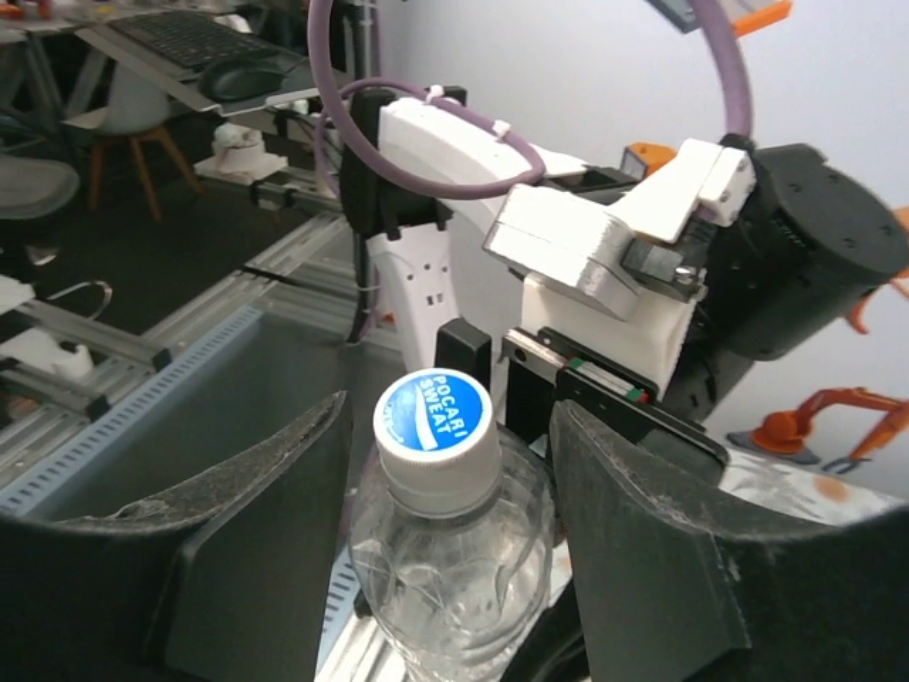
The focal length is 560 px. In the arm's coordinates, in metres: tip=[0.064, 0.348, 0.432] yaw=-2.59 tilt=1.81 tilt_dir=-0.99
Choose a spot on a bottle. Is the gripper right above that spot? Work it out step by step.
Bottle: at (452, 505)
Going straight down, the gripper lands at: (450, 410)
Gap right in the picture ≈ 0.002 m
Gap up in the picture ≈ -0.025 m
Picture right, in the arm's axes = (cos(yaw), sin(yaw)) = (cos(-2.59), sin(-2.59)) = (-0.852, -0.524)
Picture up, in the arm's axes = (-sin(yaw), cos(yaw)) = (0.524, -0.852)
Move = gap right × picture right + gap up × picture up = 0.002 × (-0.852, -0.524) + (-0.025) × (0.524, -0.852) = (-0.015, 0.020) m
New position = tip + move = (0.064, 0.348) + (-0.015, 0.020) = (0.049, 0.368) m
Length of the move = √((-0.015)² + 0.020²) = 0.025 m
Lined up (within 0.02 m)? 0.025 ≥ 0.02, so no
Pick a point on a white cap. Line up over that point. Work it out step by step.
White cap: at (433, 425)
Going straight down, the gripper lands at: (450, 410)
Gap right in the picture ≈ -0.004 m
Gap up in the picture ≈ -0.016 m
Picture right, in the arm's axes = (cos(yaw), sin(yaw)) = (cos(-2.59), sin(-2.59)) = (-0.852, -0.524)
Picture up, in the arm's axes = (-sin(yaw), cos(yaw)) = (0.524, -0.852)
Move = gap right × picture right + gap up × picture up = -0.004 × (-0.852, -0.524) + (-0.016) × (0.524, -0.852) = (-0.005, 0.016) m
New position = tip + move = (0.064, 0.348) + (-0.005, 0.016) = (0.059, 0.364) m
Length of the move = √((-0.005)² + 0.016²) = 0.017 m
Lined up to begin with (within 0.02 m)? 0.017 < 0.02, so yes
